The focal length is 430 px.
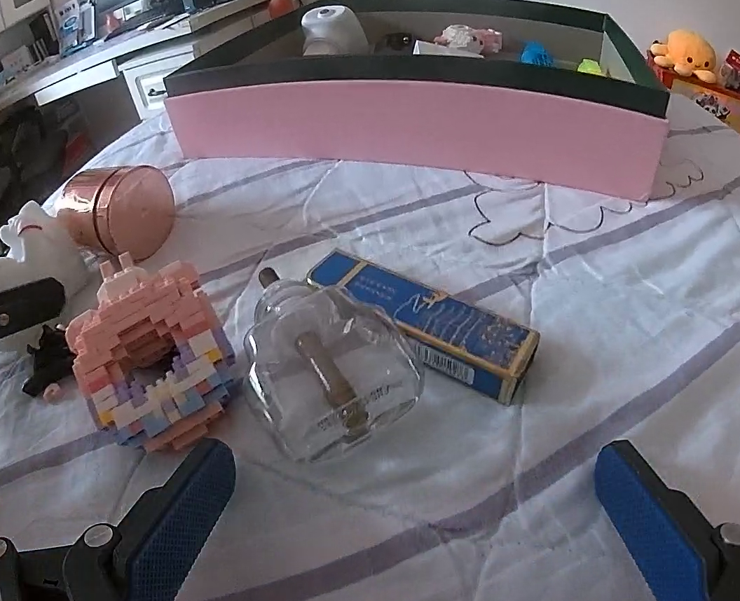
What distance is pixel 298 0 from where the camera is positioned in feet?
3.676

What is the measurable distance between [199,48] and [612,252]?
102.4 centimetres

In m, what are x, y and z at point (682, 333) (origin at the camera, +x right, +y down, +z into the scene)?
(0.104, 0.010, 0.117)

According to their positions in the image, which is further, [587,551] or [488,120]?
[488,120]

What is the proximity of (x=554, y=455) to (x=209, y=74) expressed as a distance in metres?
0.239

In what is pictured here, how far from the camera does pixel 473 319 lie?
0.402 ft

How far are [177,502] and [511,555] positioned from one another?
77 millimetres

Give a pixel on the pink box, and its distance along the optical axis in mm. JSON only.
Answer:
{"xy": [414, 122], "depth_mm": 189}

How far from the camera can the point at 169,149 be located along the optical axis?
0.854 ft

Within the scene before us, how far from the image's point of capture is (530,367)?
0.120 m

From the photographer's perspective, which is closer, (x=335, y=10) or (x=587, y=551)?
(x=587, y=551)

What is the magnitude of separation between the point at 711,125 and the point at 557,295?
242mm

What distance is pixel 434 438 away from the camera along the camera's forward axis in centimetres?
11.0

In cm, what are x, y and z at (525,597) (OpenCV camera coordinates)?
(3.4, 6.8, 7.7)

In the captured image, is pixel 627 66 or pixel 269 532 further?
pixel 627 66

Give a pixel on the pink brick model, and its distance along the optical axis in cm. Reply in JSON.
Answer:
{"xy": [155, 347], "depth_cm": 12.0}

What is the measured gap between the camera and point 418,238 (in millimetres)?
166

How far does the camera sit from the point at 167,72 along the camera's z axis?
0.884 m

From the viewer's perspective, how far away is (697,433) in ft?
0.308

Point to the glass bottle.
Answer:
(337,375)

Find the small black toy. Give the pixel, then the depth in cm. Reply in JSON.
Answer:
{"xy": [46, 364], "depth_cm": 13.8}
